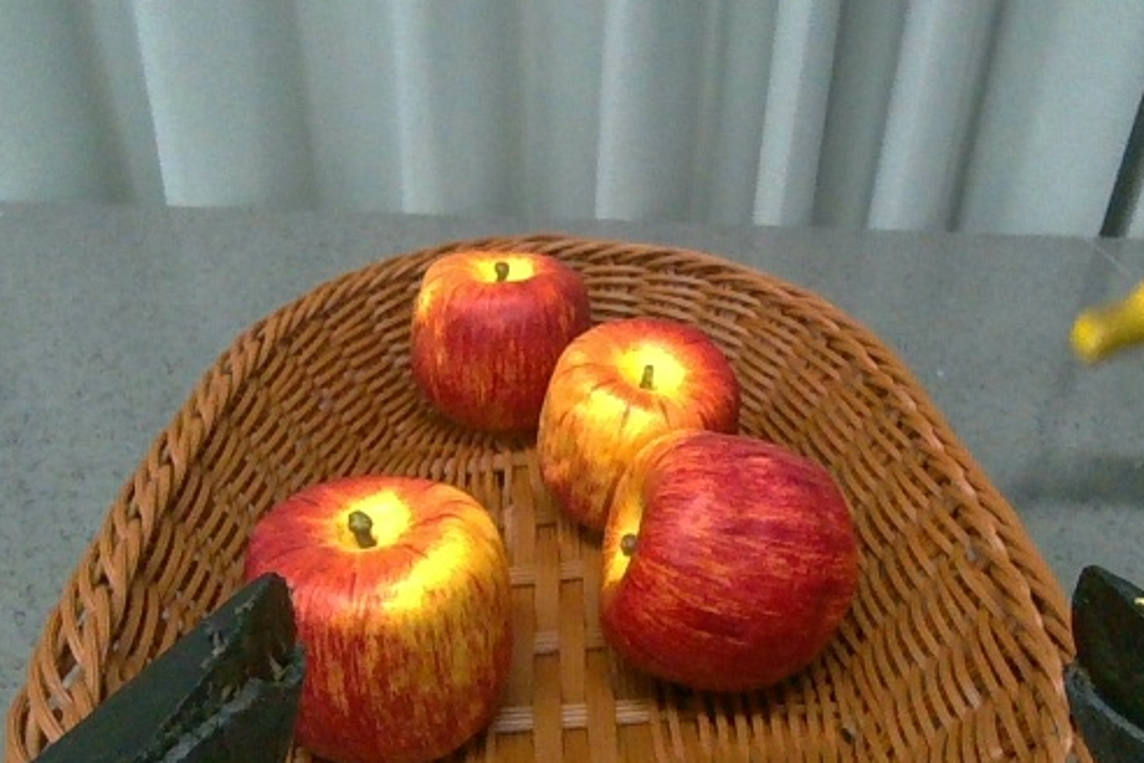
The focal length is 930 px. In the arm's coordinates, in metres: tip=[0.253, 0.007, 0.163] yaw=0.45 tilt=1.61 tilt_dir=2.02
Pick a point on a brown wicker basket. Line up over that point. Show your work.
Brown wicker basket: pixel (956, 750)
Where the gripper would land: below the picture
Error right in the picture ≈ 0.082 m
Error up in the picture ≈ 0.070 m
Picture right, in the arm's axes = (cos(yaw), sin(yaw)) = (cos(0.45), sin(0.45)) = (0.900, 0.435)
Picture up, in the arm's axes = (-sin(yaw), cos(yaw)) = (-0.435, 0.900)
Move = error right × picture right + error up × picture up = 0.082 × (0.900, 0.435) + 0.070 × (-0.435, 0.900) = (0.043, 0.099) m
Target = tip + move = (0.253, 0.007) + (0.043, 0.099) = (0.296, 0.106) m
Distance to move = √(0.043² + 0.099²) = 0.108 m
Already lined up (within 0.02 m)? 0.108 ≥ 0.02, so no
